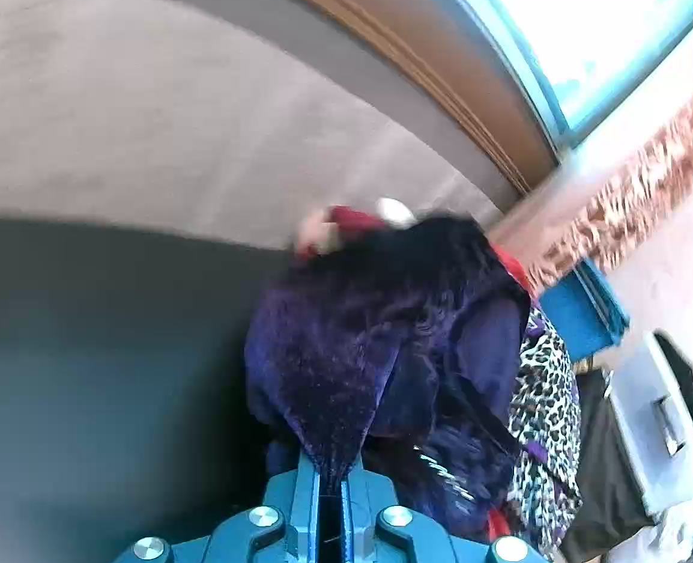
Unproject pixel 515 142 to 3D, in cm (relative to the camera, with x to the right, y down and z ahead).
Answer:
(26.7, -22.9, 51.6)

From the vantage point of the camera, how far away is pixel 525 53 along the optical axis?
39.8 centimetres

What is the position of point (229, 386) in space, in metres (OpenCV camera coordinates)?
(-0.095, 0.084, 0.281)

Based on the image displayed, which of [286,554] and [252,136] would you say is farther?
[252,136]

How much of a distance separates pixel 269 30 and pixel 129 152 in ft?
0.623

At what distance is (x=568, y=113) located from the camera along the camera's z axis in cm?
55.3

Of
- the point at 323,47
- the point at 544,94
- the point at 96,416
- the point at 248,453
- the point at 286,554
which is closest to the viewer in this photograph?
the point at 286,554

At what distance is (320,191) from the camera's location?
48.1cm

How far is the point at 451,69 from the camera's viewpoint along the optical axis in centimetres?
39.3

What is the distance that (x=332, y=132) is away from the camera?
16.53 inches

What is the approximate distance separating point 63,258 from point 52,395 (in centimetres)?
12.8

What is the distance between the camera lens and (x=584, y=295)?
594 mm

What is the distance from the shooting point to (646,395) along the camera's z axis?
1.768 ft

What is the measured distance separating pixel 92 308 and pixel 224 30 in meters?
0.273

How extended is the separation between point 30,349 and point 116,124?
0.777 ft

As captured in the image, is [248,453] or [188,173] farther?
[188,173]

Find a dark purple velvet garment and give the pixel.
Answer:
(373, 357)

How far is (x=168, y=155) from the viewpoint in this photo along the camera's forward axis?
1.163 ft
